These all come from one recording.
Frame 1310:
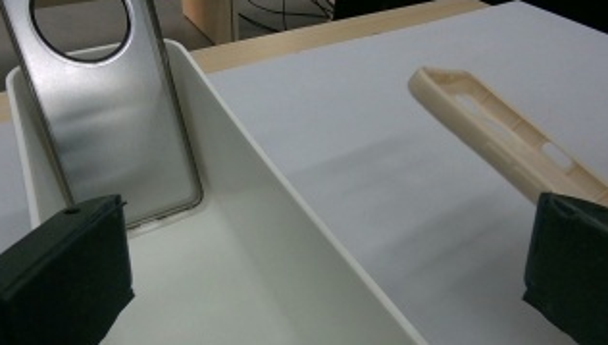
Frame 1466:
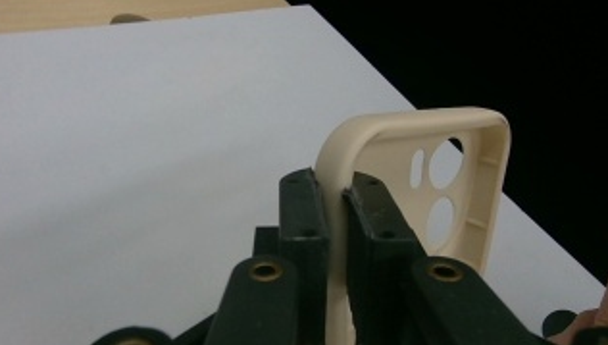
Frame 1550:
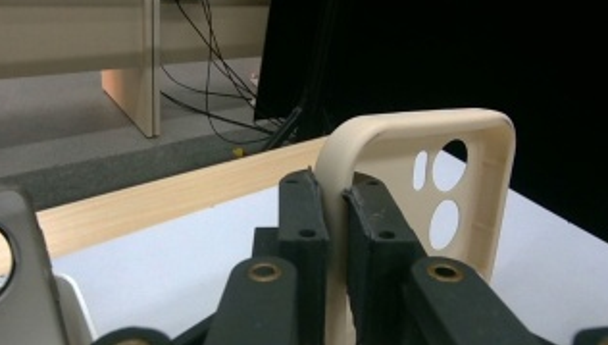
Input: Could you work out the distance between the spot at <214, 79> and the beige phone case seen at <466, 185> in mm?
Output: Approximately 2283 mm.
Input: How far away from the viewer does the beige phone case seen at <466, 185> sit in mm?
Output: Depth: 187 mm.
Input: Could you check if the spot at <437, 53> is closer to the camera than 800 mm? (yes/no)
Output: No.
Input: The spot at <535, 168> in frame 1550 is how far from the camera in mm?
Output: 1054 mm from the camera.
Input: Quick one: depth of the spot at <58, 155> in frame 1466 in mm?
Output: Approximately 273 mm.
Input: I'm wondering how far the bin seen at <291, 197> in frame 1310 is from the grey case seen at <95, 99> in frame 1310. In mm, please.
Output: I'd say 150 mm.
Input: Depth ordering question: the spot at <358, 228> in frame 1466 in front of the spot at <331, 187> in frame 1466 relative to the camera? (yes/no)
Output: Yes.
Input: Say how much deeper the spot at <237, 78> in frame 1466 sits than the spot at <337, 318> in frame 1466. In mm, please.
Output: That's about 295 mm.
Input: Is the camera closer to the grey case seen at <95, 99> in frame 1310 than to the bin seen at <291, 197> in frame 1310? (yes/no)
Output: No.
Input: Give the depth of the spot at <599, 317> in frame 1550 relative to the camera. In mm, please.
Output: Around 420 mm.
